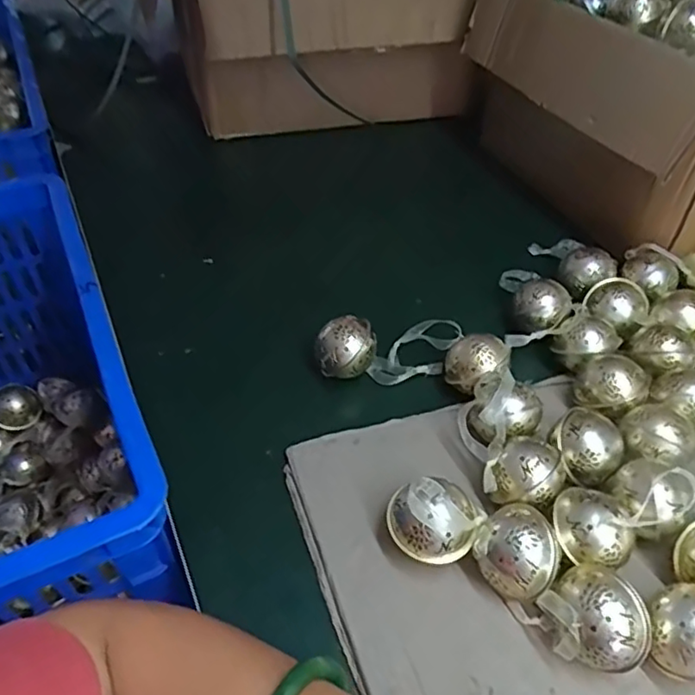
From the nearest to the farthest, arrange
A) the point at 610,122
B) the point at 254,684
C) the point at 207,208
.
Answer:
the point at 254,684 < the point at 610,122 < the point at 207,208

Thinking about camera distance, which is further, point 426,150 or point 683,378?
point 426,150

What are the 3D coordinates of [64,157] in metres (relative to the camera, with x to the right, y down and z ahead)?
(-0.397, -0.267, 0.844)

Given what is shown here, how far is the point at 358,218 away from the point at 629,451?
0.629 meters

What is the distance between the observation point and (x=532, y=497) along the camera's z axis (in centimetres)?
42.3

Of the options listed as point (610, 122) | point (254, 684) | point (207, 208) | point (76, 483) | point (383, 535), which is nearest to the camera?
point (254, 684)

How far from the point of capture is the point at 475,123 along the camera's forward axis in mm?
905

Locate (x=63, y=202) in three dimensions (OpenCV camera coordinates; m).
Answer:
(-0.305, -0.156, 0.645)

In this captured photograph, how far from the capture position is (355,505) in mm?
452

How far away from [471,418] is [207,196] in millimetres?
579

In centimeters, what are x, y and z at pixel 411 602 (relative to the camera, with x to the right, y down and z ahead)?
(4.3, 16.9, 40.0)

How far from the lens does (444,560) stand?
40.1 cm

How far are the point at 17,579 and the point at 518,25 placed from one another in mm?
710

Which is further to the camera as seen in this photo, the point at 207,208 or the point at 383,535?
the point at 207,208

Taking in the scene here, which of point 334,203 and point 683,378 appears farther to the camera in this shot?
point 334,203

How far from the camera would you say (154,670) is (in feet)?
1.013

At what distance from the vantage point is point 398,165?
955 mm

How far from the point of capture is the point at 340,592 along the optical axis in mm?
405

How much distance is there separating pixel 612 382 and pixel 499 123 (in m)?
0.525

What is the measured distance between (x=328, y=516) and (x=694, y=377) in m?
0.321

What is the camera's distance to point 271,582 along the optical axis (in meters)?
0.409

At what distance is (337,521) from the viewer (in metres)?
0.445

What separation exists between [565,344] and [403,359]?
148 mm
